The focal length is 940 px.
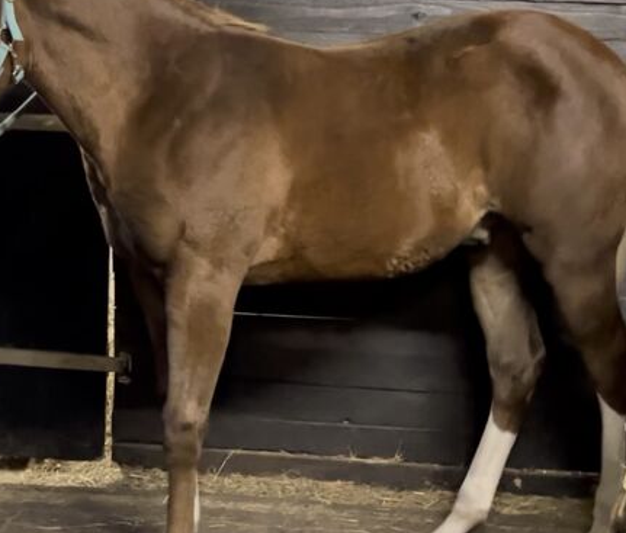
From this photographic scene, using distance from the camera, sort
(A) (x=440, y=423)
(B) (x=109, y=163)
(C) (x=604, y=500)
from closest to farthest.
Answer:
(B) (x=109, y=163)
(C) (x=604, y=500)
(A) (x=440, y=423)

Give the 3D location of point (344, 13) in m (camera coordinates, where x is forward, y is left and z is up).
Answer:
(2.63, -0.09, 0.71)

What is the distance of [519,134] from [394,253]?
1.33 feet

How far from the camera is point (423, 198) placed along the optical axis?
7.30ft

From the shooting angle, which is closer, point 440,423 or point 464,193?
point 464,193

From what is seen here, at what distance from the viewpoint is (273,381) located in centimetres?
287

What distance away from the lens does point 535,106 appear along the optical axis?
224 centimetres

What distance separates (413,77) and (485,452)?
1016mm

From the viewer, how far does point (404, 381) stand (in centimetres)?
286

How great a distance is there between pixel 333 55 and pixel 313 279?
54 centimetres

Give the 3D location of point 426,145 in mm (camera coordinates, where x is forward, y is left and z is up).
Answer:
(2209, -265, 282)

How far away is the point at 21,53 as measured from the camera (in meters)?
1.91

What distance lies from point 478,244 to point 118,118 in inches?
41.0

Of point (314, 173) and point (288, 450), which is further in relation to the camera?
point (288, 450)

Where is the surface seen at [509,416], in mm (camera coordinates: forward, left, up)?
(2551, -518, -395)

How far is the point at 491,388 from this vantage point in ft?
9.29

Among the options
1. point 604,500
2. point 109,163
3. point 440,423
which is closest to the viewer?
point 109,163

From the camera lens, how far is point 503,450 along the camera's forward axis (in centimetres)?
255

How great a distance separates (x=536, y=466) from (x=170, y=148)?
157 cm

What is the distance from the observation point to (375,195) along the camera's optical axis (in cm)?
220

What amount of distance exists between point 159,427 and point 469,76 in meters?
1.43

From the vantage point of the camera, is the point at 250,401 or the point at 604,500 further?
the point at 250,401

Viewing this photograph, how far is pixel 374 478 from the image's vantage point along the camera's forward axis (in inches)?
114
